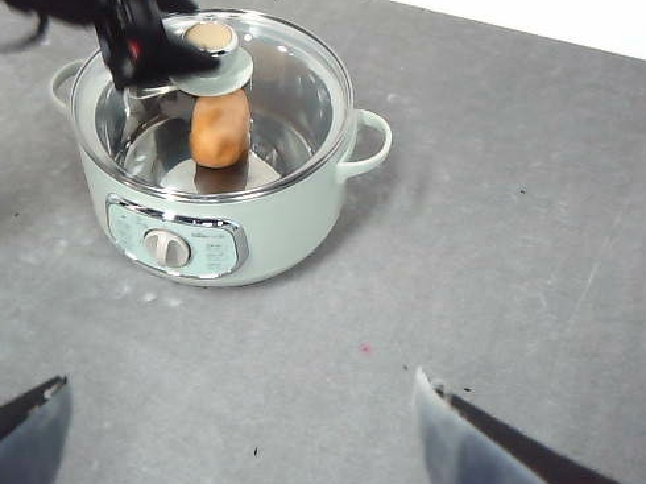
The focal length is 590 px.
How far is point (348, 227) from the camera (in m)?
0.597
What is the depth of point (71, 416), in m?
0.491
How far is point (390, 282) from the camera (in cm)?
56.0
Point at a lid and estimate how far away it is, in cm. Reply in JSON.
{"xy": [132, 129], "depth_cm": 58.6}
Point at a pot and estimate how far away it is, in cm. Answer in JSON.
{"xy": [194, 224], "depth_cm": 45.4}
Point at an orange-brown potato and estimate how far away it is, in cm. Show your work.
Pixel: (220, 116)
Edge pixels: (191, 129), (248, 129)
Apparent size = 248 - 191 = 57 px
Physical size ≈ 5.2 cm
Depth = focal length · physical size / apparent size = 590 · 5.2 / 57 = 53.8 cm
